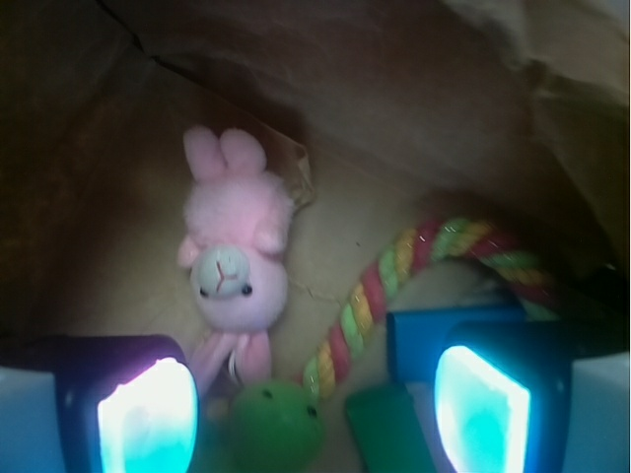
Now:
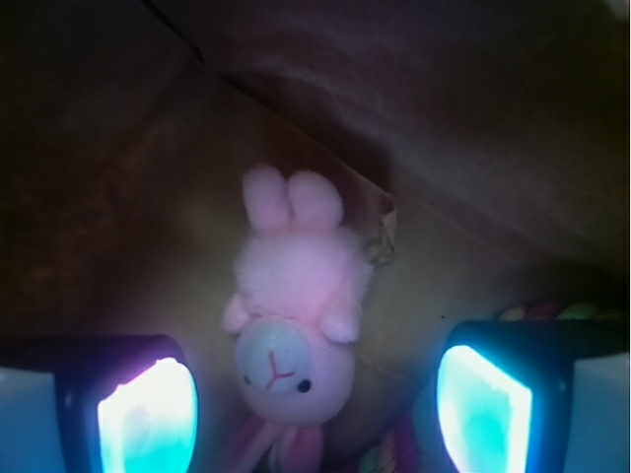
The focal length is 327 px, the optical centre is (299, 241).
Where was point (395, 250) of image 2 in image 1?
[315, 194]
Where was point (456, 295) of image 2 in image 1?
[366, 225]
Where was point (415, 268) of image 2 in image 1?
[332, 207]
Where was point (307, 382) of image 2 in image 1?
[248, 287]
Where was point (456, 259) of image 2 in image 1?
[363, 197]
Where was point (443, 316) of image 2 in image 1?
[357, 244]
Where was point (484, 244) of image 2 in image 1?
[383, 183]
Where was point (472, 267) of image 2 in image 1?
[376, 202]
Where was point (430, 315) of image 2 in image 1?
[347, 244]
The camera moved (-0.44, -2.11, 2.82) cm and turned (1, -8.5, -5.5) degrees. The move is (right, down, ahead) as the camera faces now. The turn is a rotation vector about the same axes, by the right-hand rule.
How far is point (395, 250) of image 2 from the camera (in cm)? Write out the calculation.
Same point in image 1: (315, 194)
Lens distortion: small
Without the rotation = (315, 194) rotated by (-1, 8.5, 5.5) degrees = (368, 203)
Parallax in y = 203 − 250 = -47 px
Pixels from centre = 203 − 241 = -38 px
Depth = (focal length × move down − pixels from centre × move ahead) / parallax = (327 × (-2.11) − (-38) × 2.82) / (-47) = (-689.97 − (-107.16)) / (-47) = -582.81 / (-47) = 12.4 cm
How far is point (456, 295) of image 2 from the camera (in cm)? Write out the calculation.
Same point in image 1: (366, 225)
Lens distortion: small
Without the rotation = (366, 225) rotated by (-1, 8.5, 5.5) degrees = (419, 239)
Parallax in y = 239 − 295 = -56 px
Pixels from centre = 239 − 241 = -2 px
Depth = (focal length × move down − pixels from centre × move ahead) / parallax = (327 × (-2.11) − (-2) × 2.82) / (-56) = (-689.97 − (-5.64)) / (-56) = -684.33 / (-56) = 12.2 cm
